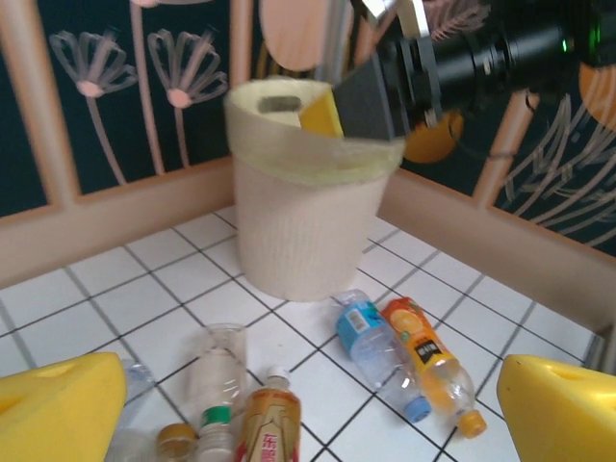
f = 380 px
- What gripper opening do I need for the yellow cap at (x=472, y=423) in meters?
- 0.030m.
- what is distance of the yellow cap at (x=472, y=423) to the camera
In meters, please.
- 0.441m.
